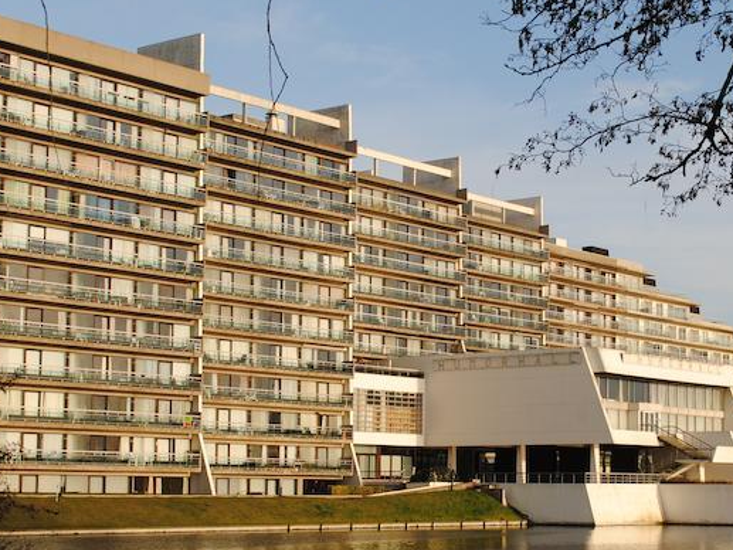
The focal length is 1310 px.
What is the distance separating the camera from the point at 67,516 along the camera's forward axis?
72579mm

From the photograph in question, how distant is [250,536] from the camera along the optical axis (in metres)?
74.9

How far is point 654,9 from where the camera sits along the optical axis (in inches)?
376

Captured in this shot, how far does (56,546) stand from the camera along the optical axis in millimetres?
61295

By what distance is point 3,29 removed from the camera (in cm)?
8315

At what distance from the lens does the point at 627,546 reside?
69.7m

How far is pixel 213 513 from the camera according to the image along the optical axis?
3142 inches

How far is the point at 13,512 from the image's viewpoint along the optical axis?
228 feet
